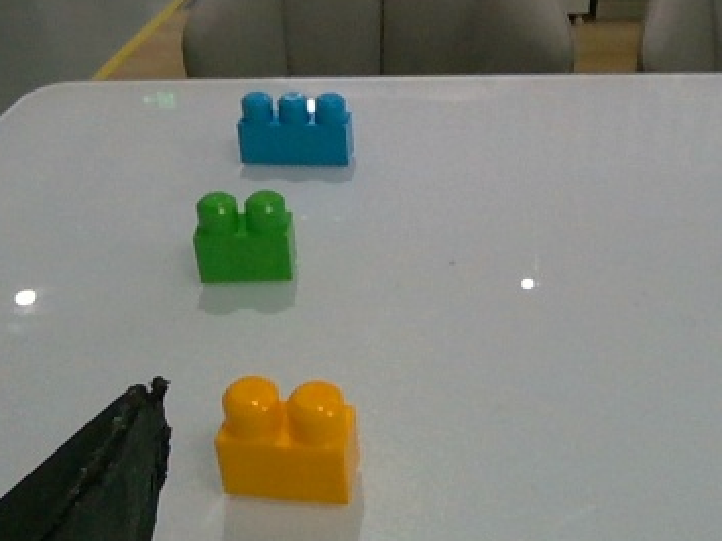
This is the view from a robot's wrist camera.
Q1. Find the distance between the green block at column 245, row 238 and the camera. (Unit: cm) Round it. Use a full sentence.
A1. From the lens, the green block at column 245, row 238 is about 54 centimeters away.

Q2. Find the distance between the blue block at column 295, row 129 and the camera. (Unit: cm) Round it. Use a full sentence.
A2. From the lens, the blue block at column 295, row 129 is about 69 centimeters away.

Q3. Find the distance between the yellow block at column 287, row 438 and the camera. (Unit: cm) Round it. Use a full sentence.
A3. From the lens, the yellow block at column 287, row 438 is about 38 centimeters away.

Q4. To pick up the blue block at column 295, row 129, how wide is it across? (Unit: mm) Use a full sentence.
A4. The blue block at column 295, row 129 has a width of 64 millimeters.

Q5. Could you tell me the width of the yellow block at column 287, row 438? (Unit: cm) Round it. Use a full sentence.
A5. A gripper closing on the yellow block at column 287, row 438 needs an opening of about 7 centimeters.

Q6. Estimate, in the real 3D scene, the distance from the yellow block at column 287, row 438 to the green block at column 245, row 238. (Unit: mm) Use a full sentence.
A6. Going straight from the yellow block at column 287, row 438 to the green block at column 245, row 238 covers 187 millimeters.

